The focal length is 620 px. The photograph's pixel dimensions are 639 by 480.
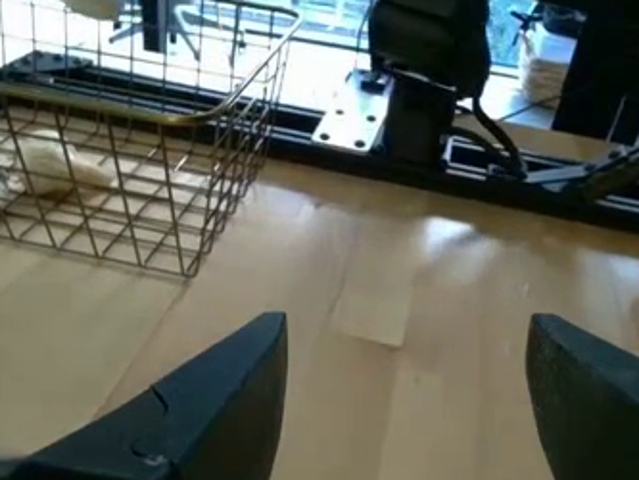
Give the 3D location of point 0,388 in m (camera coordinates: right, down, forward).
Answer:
(-0.158, 0.074, 0.317)

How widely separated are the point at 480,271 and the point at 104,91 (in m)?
0.377

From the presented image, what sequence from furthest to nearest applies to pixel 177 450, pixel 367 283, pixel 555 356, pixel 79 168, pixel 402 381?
pixel 79 168
pixel 367 283
pixel 402 381
pixel 555 356
pixel 177 450

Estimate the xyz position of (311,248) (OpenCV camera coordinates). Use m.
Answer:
(-0.005, 0.006, 0.434)

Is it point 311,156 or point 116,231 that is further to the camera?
point 311,156

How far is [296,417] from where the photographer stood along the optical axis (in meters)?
0.317

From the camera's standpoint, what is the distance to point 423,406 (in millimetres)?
330

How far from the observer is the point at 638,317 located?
0.406 m

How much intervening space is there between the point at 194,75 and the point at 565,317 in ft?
1.345

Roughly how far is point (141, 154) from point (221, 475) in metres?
0.468

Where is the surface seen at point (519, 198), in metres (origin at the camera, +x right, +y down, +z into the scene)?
(0.163, -0.034, 0.499)

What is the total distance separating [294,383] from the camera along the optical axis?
0.336 m

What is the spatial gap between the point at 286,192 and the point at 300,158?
4.9 centimetres

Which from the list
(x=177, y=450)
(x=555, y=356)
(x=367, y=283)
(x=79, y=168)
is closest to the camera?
(x=177, y=450)

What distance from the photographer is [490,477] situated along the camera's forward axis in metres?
0.298

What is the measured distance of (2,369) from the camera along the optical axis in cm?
32.6

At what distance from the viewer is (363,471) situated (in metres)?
0.295

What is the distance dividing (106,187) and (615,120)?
2.037ft

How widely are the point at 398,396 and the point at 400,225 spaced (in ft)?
0.540

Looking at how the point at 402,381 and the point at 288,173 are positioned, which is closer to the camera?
the point at 402,381

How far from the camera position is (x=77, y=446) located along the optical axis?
63 millimetres

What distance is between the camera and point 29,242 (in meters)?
0.410

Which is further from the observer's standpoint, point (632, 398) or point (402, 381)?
point (402, 381)
